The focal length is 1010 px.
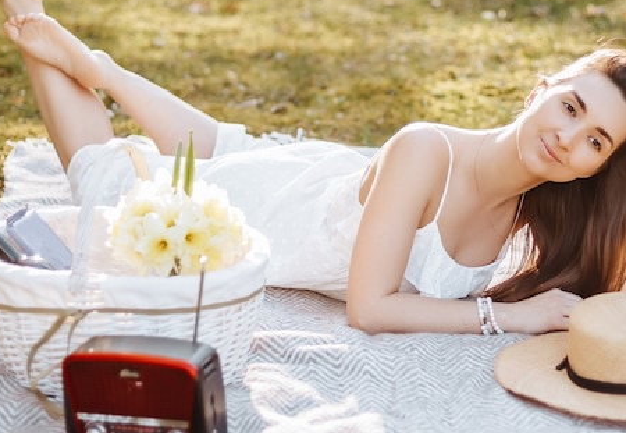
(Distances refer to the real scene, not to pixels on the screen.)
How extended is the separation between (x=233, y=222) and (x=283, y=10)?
563cm

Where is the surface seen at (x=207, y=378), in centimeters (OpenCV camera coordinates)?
(-27, 42, 263)

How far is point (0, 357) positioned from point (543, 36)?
5.17 m

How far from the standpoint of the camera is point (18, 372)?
3.06m

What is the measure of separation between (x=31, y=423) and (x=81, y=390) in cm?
39

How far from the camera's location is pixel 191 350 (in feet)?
8.66

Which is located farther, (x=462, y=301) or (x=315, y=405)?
(x=462, y=301)

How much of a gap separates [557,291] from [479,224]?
0.40 metres

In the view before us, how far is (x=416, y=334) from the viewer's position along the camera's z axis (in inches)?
138

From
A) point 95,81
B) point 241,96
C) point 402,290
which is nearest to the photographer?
point 402,290

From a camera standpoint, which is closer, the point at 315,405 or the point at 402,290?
the point at 315,405

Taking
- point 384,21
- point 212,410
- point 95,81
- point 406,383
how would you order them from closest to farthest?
point 212,410, point 406,383, point 95,81, point 384,21

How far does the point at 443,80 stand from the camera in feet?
22.0

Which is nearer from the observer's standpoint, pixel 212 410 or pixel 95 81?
pixel 212 410

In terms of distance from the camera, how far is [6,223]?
10.6 ft

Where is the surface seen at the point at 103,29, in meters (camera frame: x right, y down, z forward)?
(-1.60, -1.42, 7.76)

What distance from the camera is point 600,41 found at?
3.90 meters

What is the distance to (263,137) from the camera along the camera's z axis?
503 centimetres

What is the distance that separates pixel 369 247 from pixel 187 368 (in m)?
1.06

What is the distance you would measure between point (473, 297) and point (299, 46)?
3.86 m

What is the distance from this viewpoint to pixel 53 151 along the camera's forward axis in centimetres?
541

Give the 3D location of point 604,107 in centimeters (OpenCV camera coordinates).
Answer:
(98, -37, 336)

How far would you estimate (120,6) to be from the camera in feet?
27.5
